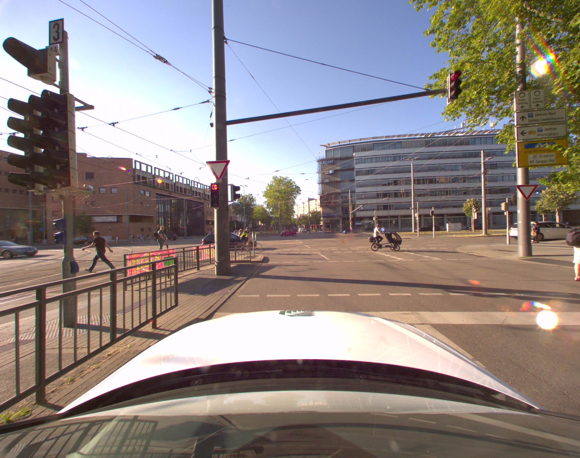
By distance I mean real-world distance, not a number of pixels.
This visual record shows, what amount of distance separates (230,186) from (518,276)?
9642 millimetres

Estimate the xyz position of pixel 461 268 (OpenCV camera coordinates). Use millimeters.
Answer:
(6112, 1490, 7934)

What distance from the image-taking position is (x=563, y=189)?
11016mm

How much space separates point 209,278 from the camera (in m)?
7.04

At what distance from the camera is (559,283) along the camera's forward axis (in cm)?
575

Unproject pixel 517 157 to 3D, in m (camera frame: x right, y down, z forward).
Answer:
(10.43, -3.22, 10.11)

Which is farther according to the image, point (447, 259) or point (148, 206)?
point (148, 206)

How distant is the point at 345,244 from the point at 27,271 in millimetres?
19572

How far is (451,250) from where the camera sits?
13.7m

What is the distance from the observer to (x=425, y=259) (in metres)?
10.4

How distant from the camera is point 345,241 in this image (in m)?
24.4

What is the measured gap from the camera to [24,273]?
9678mm

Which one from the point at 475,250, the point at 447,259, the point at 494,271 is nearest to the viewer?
the point at 494,271

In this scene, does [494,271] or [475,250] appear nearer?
[494,271]

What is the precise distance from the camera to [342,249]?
15346 mm

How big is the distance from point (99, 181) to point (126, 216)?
14.3 metres

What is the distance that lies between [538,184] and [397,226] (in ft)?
171

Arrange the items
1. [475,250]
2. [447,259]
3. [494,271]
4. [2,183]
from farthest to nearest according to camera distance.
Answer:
[2,183] > [475,250] > [447,259] > [494,271]

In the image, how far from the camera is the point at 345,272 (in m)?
7.52

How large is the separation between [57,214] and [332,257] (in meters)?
75.0

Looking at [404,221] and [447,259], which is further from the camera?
[404,221]

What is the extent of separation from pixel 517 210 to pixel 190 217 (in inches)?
3687

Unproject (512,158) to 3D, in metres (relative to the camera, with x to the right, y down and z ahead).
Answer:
(10.37, -3.24, 10.32)
